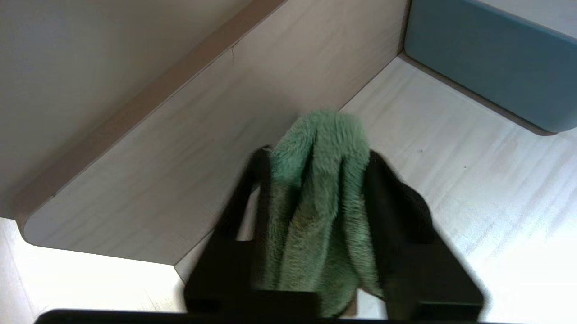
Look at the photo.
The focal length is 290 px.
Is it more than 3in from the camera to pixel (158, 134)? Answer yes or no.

Yes.

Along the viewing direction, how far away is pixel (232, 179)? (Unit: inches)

9.4in.

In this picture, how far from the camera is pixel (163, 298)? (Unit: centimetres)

26.1cm.

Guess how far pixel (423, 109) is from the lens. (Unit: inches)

11.0in.

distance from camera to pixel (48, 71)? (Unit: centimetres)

11.6cm.

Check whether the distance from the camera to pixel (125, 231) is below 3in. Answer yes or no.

No.

